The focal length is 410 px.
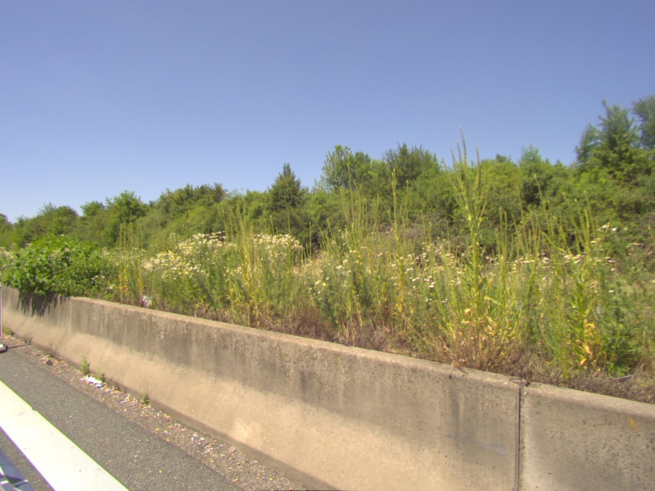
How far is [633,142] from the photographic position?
81.0 ft

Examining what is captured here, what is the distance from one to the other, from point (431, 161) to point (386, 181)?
3784mm

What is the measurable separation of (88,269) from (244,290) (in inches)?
114

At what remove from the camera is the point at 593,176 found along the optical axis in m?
23.6

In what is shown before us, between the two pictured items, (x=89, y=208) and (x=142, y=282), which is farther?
(x=89, y=208)

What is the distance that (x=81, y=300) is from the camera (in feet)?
17.7

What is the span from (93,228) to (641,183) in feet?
233

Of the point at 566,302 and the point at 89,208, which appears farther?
the point at 89,208

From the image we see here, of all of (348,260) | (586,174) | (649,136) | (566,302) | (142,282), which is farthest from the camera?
(649,136)

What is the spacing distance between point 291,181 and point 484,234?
38742 millimetres

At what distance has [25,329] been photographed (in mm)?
6511

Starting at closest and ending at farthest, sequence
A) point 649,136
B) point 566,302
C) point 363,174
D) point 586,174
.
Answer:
point 566,302
point 586,174
point 649,136
point 363,174

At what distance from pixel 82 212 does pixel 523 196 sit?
7432 centimetres

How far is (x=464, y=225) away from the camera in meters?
26.1

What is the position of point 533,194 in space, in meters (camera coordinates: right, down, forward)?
(12.18, -2.95, 24.73)

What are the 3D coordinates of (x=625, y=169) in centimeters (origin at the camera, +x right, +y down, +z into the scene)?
(1689, -423, 2396)

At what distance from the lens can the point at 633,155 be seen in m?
23.7

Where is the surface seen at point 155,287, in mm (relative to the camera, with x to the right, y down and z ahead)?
(-2295, 545, 5355)

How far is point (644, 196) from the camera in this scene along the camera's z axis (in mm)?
21156

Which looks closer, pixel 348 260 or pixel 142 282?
pixel 348 260

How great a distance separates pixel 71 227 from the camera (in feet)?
250

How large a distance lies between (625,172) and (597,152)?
1776 mm

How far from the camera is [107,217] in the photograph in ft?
207
